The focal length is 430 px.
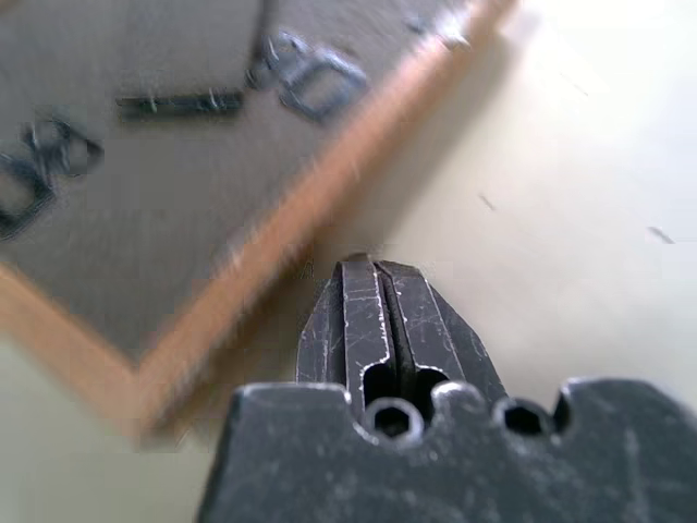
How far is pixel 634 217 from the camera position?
0.370 feet

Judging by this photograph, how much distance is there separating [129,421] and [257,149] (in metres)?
0.065

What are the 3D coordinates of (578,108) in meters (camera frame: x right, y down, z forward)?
(0.071, -0.046, 0.128)

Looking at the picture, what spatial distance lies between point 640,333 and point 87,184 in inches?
5.38

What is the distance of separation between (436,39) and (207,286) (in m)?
0.086

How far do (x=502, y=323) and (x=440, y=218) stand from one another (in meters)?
0.031

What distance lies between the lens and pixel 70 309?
8.9 cm

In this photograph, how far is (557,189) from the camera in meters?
0.117

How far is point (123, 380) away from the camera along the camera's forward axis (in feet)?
0.257

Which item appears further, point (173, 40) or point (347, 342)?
point (173, 40)

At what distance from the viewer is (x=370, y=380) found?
0.063 metres

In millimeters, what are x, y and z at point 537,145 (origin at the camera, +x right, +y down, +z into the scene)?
(56, -33, 123)

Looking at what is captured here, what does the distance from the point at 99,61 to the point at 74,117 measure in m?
0.020

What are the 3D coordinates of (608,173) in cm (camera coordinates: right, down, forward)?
(7.4, -2.4, 11.9)

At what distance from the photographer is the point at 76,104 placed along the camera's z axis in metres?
0.113

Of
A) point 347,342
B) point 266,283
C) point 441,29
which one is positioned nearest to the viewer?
point 347,342

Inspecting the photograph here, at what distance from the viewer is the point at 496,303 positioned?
10.4cm

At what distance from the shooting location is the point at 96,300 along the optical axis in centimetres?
9.1

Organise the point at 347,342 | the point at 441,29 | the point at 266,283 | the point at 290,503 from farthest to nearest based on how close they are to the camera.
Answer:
the point at 441,29 > the point at 266,283 > the point at 347,342 > the point at 290,503

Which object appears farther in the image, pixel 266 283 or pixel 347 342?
pixel 266 283

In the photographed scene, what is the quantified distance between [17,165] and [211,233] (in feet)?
0.172

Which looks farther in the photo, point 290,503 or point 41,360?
point 41,360

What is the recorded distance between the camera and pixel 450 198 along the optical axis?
0.117 metres
